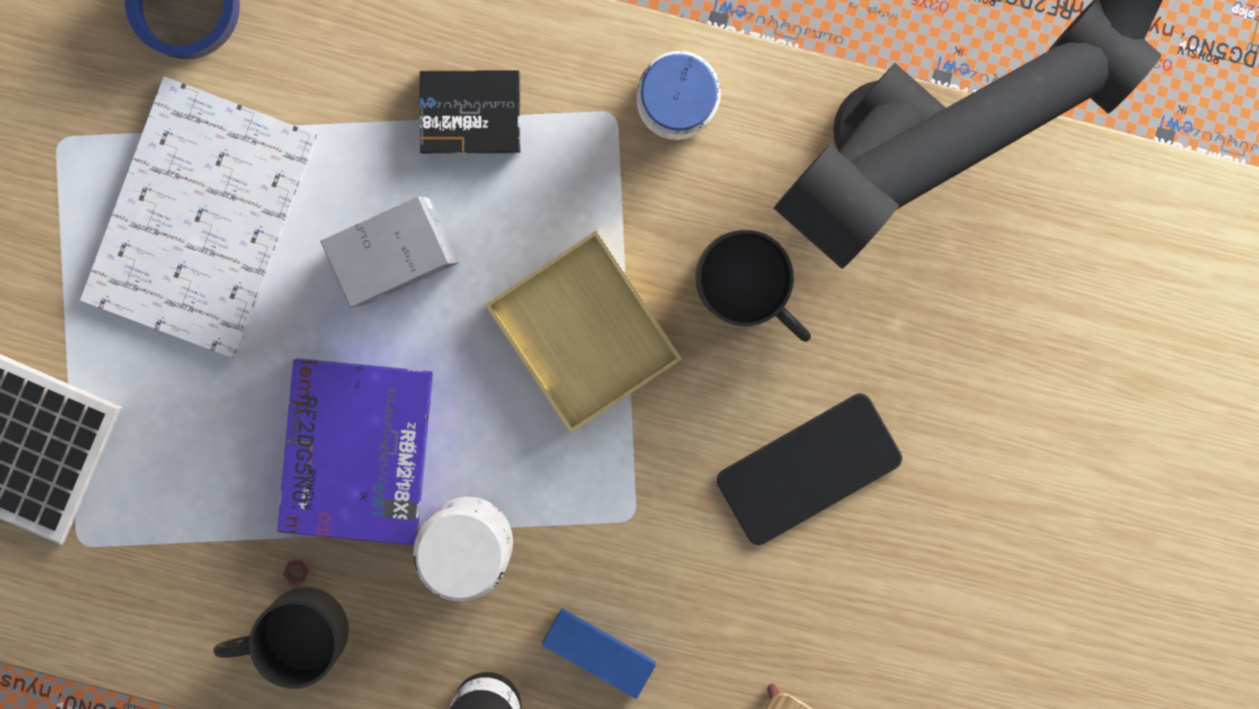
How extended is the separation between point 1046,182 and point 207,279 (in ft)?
2.405

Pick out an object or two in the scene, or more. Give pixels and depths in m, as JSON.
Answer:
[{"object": "mug", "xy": [747, 281], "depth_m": 2.818}]

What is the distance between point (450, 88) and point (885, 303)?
420 mm

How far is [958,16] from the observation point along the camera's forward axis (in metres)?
3.451

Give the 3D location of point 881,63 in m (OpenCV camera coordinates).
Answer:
(0.268, -0.310, 3.453)

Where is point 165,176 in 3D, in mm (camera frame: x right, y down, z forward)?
(-402, -154, 2808)

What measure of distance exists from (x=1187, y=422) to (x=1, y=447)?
103.0 centimetres

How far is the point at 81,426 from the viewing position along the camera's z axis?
2812 mm

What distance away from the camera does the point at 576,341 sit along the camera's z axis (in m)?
2.821

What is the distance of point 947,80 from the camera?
345.3 centimetres

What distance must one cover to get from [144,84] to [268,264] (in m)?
0.190

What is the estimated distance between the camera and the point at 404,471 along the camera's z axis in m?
2.791

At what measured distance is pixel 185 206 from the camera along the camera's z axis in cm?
280.9

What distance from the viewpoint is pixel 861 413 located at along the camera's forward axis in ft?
9.244

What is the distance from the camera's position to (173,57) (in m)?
2.811
